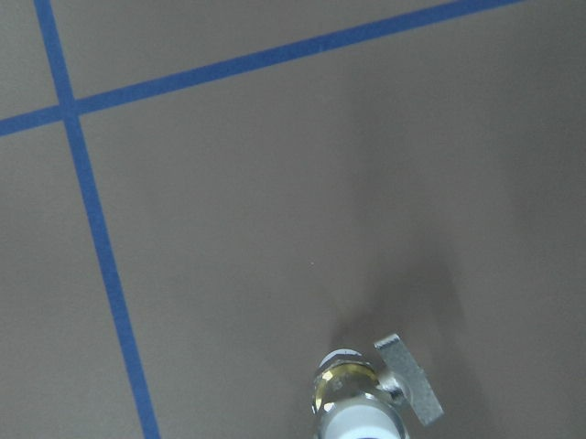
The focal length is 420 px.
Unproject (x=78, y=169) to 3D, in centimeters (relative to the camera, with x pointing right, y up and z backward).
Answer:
(-12.7, 3.1, -25.2)

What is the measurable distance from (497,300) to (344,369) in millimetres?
100

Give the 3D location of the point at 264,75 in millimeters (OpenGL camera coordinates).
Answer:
(-17, 86, -250)

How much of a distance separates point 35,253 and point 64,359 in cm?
6.6

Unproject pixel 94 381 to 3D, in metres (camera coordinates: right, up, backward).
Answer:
(-0.118, -0.096, -0.253)

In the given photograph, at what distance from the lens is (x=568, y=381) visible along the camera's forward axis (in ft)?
0.83

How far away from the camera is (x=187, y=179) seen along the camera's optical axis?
251 millimetres

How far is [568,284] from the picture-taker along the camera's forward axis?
252 mm

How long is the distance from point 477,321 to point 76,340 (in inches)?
9.41

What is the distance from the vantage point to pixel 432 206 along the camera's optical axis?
25.1 cm

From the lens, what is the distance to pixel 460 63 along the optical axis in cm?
24.9

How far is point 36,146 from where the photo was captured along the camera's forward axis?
0.25 metres

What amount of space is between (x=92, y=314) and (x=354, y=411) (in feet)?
0.55

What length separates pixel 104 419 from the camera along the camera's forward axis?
0.25m

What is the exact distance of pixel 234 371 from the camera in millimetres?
253

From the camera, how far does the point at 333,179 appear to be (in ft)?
0.82

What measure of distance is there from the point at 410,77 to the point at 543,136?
0.09 m

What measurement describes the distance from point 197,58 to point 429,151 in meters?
0.15
